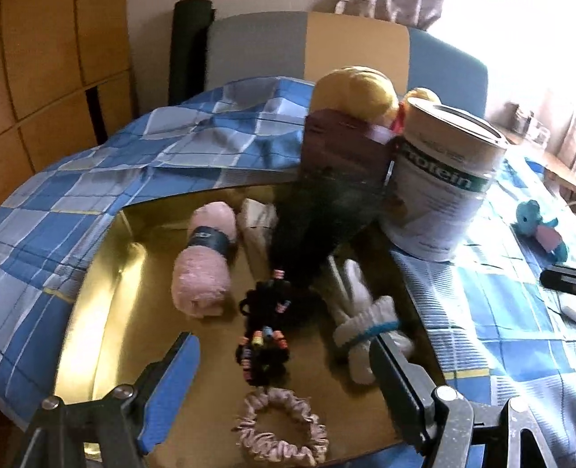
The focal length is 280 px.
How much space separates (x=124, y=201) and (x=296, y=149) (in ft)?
1.030

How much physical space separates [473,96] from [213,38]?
3.408 feet

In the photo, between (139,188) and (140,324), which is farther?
(139,188)

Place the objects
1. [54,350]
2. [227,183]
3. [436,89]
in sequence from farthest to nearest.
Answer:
[436,89], [227,183], [54,350]

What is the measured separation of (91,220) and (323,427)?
0.424 meters

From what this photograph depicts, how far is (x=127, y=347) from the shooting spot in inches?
8.18

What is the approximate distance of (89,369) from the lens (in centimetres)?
17.4

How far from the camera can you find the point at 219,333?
0.225m

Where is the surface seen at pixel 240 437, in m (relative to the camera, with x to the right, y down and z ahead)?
(-0.031, 0.134, 0.145)

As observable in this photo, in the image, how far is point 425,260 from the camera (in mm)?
303

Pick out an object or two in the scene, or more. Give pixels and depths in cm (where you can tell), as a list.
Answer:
- white glove [357,320]: 18.5 cm
- green band [438,167]
- pink yarn skein [203,264]: 23.1 cm
- pink scrunchie [281,430]: 16.2 cm
- gold tray [106,289]: 24.0 cm

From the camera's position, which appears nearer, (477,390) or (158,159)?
(477,390)

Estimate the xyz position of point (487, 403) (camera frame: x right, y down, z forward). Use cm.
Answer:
(17.8, 14.1, 15.8)

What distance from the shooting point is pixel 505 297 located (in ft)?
0.863

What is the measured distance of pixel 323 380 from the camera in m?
0.196

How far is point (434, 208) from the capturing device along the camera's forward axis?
0.871ft

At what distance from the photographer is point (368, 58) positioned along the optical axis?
825 mm

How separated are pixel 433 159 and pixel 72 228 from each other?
50.4cm
